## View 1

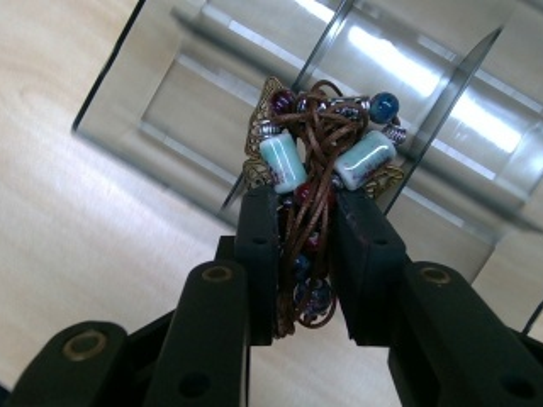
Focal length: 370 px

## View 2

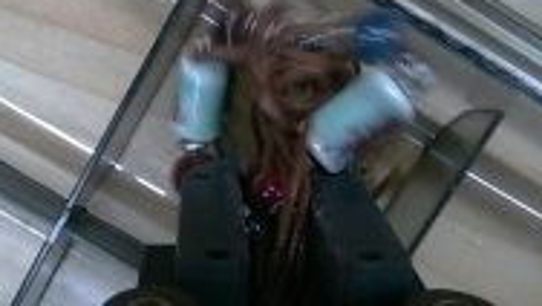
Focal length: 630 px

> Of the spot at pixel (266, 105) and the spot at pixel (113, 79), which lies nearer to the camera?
the spot at pixel (266, 105)
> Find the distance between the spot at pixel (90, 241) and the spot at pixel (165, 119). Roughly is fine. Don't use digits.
three centimetres
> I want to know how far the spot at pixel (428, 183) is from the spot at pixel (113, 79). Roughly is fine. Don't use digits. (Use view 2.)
seven centimetres
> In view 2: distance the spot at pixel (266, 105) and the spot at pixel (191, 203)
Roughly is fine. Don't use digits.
three centimetres
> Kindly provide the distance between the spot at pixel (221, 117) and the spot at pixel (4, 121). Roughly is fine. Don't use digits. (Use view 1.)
eleven centimetres
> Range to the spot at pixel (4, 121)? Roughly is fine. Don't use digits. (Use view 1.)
nineteen centimetres
